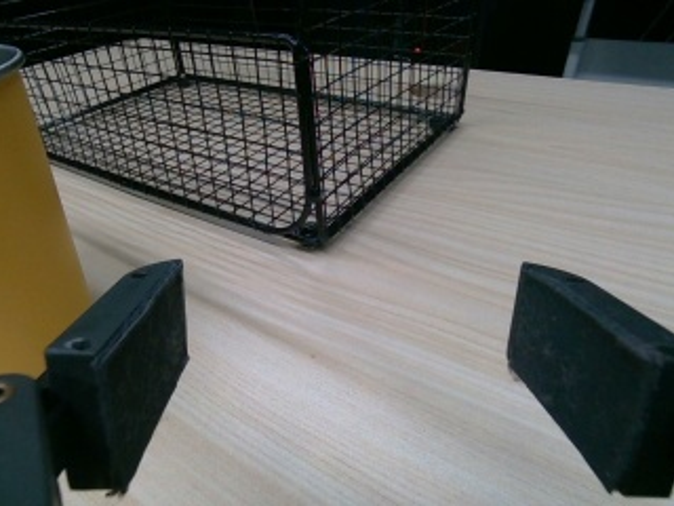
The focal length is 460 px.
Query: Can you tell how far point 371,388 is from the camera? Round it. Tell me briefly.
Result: Close to 7 in.
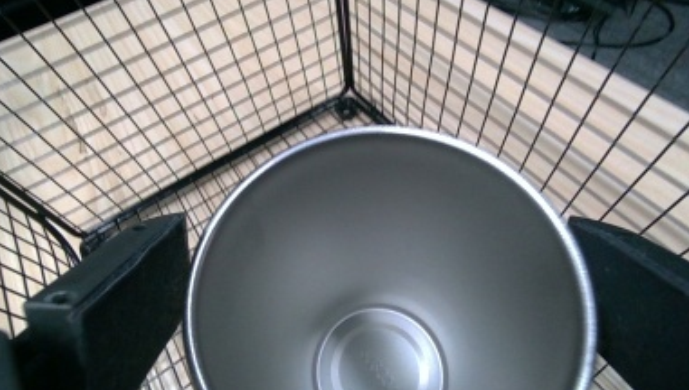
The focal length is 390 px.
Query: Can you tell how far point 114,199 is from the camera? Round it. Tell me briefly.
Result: Close to 10 in.
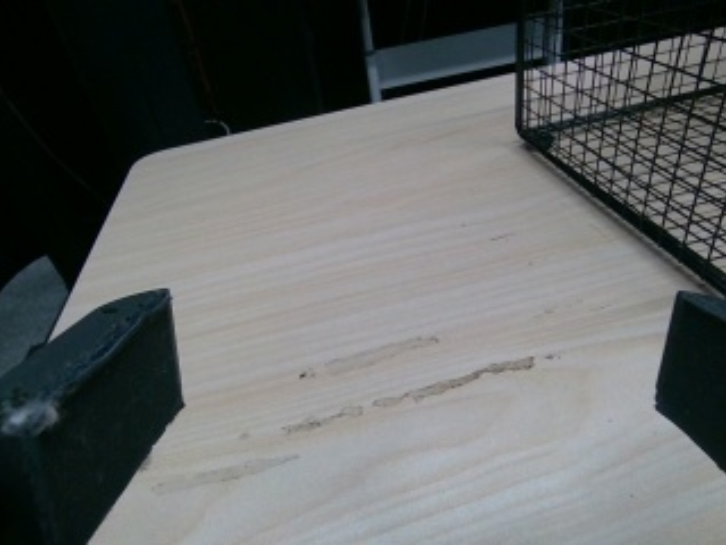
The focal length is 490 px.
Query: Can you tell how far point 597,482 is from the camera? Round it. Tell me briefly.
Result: Close to 6 in.
